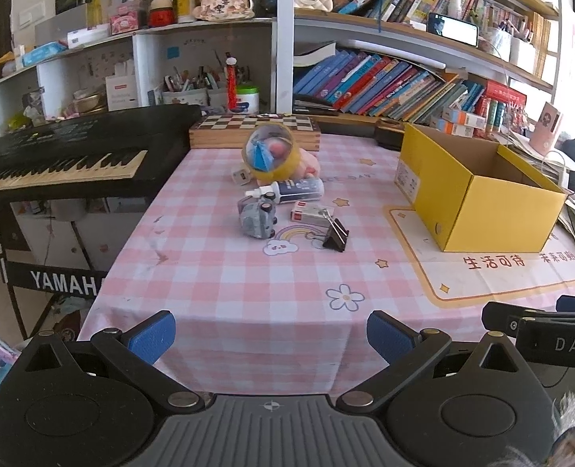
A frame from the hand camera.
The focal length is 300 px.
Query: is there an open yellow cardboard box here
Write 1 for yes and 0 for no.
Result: 1
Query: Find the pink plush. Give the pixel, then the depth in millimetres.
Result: (311, 165), 463 millimetres
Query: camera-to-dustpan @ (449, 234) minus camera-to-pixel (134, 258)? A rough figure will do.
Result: I can't find the dustpan in this picture.
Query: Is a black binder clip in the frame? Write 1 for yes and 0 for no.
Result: 1
